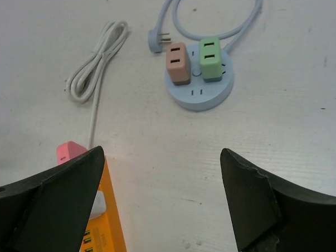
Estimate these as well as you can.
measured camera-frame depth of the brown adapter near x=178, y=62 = 281 mm
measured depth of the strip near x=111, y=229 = 287 mm
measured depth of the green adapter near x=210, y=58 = 268 mm
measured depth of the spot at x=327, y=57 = 297 mm
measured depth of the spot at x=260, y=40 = 337 mm
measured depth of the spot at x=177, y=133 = 331 mm
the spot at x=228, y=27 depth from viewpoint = 362 mm
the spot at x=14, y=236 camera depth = 66 mm
